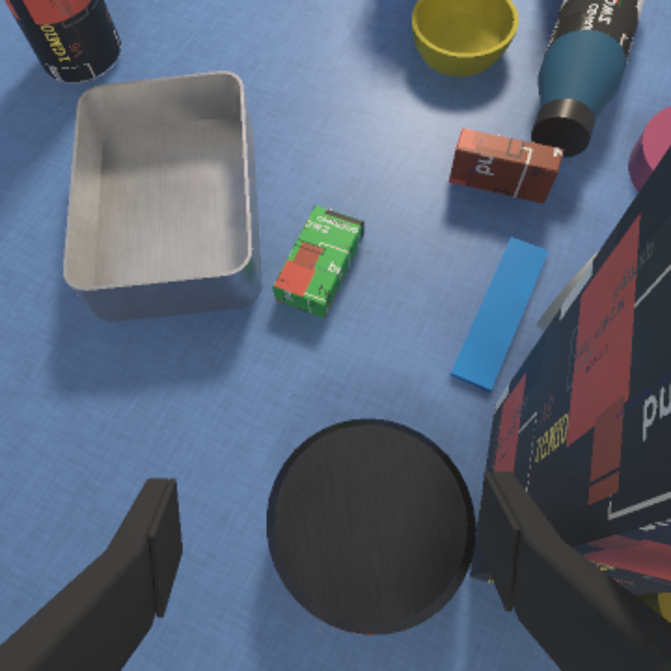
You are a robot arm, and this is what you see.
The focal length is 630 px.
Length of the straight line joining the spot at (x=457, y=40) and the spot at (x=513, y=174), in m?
0.116

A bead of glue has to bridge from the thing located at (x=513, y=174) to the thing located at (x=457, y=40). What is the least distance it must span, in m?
0.057

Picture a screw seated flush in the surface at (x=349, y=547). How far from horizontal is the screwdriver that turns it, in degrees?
90

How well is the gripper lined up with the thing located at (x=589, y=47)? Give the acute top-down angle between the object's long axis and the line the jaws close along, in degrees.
67

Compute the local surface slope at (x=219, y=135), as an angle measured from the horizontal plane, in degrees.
0

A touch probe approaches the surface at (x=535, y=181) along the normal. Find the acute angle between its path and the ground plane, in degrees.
0

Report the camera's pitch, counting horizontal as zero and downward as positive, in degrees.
66

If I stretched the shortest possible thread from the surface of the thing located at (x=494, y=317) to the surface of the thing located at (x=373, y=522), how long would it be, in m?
0.042

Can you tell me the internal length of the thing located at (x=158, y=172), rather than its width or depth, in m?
0.128

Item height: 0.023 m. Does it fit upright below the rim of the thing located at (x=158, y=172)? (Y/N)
Y

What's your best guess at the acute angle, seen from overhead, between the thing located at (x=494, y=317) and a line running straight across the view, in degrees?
64

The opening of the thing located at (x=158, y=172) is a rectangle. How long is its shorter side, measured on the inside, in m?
0.090

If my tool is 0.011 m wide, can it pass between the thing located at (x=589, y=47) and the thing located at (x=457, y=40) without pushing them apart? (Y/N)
Y

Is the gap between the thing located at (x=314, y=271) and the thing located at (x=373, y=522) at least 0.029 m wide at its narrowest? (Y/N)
Y

